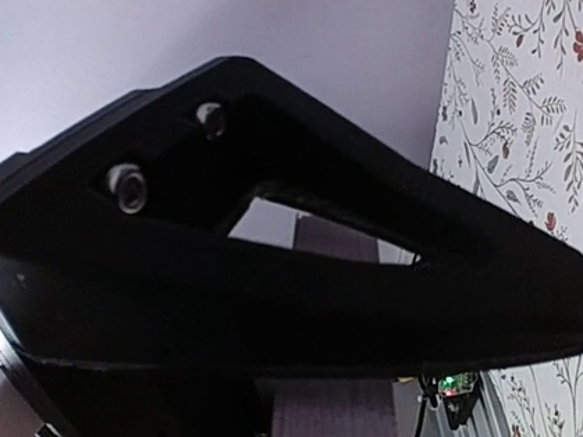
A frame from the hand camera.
So how far away from us is the point at <548, 337> in this picture? Round it. Reply in plain English.
Answer:
Seen from the camera, the point at <548, 337> lies at a depth of 0.06 m.
The point at <317, 17> or the point at <512, 401>: which one is farther away from the camera? Reply in plain English.
Answer:
Of the point at <317, 17> and the point at <512, 401>, the more distant from the viewpoint is the point at <317, 17>.
what's the gap in depth from the point at <562, 185> to the point at <333, 25>
Round it. Reply in plain English.
Answer:
From the viewpoint, the point at <333, 25> is farther than the point at <562, 185> by approximately 0.25 m.
The point at <0, 2> — depth? Round it. Reply in plain English.
Answer:
The z-distance from the camera to the point at <0, 2> is 0.46 m.
Looking at this photo, what's the depth of the point at <329, 238>? Round it. Reply in plain English.
Answer:
Relative to the camera, the point at <329, 238> sits at a depth of 0.09 m.
The point at <512, 401> to the point at <562, 185>, how far? Round it. Reply in plain English.
Answer:
The distance of the point at <512, 401> from the point at <562, 185> is about 0.16 m.
distance from the point at <329, 238> to the point at <317, 17>? Round it. Reply in plain English.
Answer:
From the point at <329, 238> to the point at <317, 17> it is 0.46 m.
